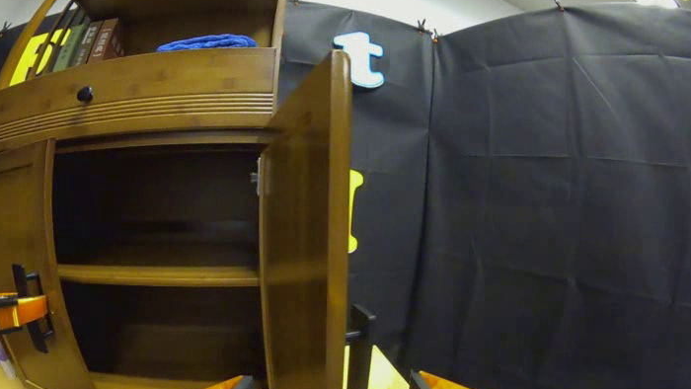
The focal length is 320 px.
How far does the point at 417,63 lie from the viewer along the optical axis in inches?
46.00

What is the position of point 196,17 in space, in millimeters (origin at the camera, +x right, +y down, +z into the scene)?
(-411, -608, 717)

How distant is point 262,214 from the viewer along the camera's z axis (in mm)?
386

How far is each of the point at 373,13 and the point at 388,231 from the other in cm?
102.2

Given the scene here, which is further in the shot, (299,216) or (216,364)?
(216,364)

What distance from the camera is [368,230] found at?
1072 mm

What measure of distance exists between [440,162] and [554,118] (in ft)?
1.515

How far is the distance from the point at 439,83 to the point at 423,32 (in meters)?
0.320

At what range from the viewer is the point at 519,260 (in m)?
0.784

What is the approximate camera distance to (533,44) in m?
0.777

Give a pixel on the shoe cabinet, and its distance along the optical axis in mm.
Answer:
(129,97), 342 mm

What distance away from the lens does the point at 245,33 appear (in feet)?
2.521

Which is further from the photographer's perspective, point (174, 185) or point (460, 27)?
point (460, 27)

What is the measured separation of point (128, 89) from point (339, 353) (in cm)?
44.2

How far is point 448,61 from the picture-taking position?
1.124 metres

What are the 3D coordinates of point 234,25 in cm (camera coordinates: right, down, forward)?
(-30.4, -56.9, 75.7)

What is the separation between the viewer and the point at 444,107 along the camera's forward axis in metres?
1.117

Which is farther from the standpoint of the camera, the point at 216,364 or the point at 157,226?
the point at 157,226
